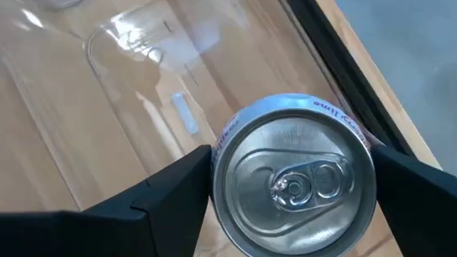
How far do I shift left or right to line up with the can near (x=293, y=177)? (Unit: centimeters) Count right as positive.
=> -0.2
